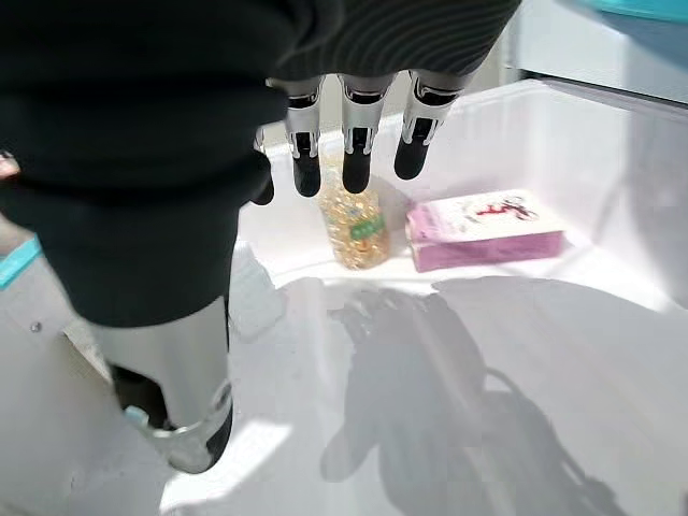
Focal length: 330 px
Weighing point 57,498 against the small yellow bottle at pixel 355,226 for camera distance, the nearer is point 57,498.
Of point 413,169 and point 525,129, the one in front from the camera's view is point 413,169.
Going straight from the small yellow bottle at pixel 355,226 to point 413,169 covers 12.2 cm.
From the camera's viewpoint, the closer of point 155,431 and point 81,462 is point 155,431.
